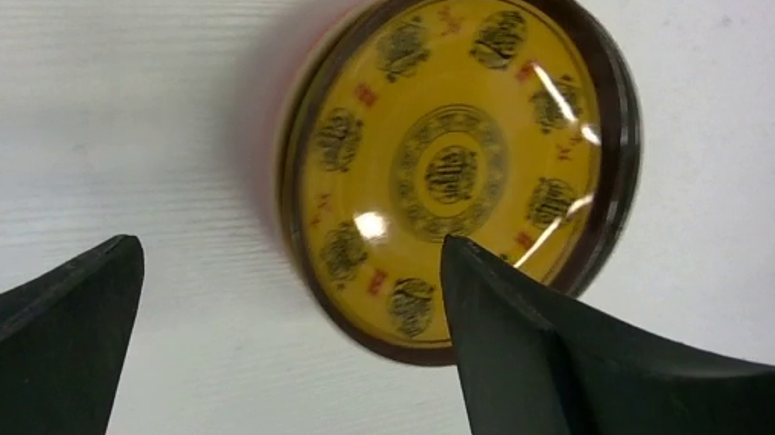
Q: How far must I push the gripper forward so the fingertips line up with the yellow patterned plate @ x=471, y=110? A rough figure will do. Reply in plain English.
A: Something like 81 mm.
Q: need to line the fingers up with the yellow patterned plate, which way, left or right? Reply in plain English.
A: From what I can see, right.
